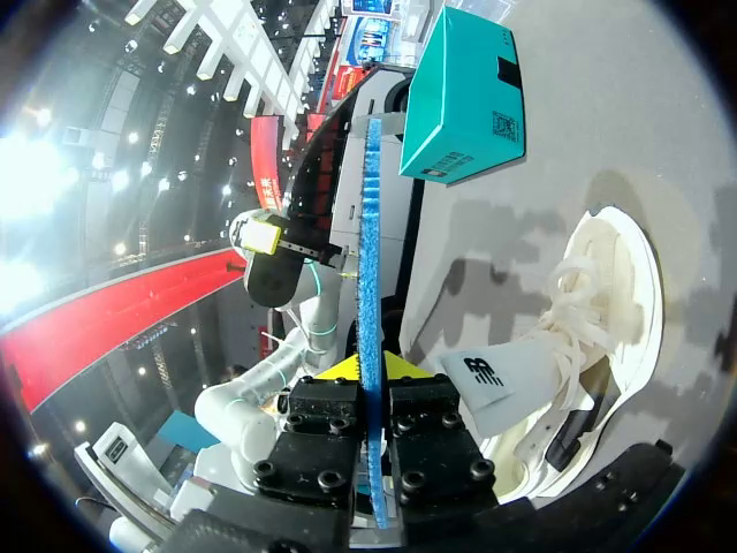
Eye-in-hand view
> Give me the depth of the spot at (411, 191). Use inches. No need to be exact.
Roughly 100 inches.
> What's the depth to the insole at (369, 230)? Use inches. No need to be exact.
It's 3 inches away.
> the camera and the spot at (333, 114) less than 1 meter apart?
No.
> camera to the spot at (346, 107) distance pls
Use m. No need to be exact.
About 2.31 meters.
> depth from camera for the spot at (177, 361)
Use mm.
4107 millimeters or so.
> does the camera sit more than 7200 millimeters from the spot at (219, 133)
No.
